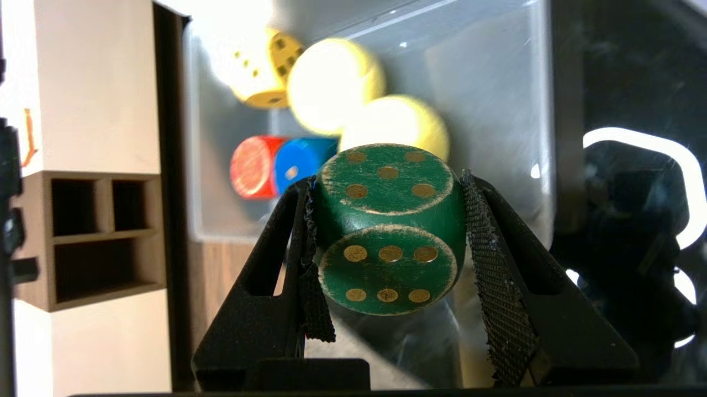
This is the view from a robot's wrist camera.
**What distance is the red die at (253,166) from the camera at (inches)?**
10.8 inches.

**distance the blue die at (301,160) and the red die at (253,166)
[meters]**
0.052 meters.

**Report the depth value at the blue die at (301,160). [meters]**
0.242 meters.

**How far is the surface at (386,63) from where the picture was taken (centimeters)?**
26.2 centimeters.

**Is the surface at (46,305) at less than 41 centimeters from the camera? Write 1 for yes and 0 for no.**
0

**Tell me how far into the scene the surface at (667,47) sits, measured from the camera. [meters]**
0.170 meters.

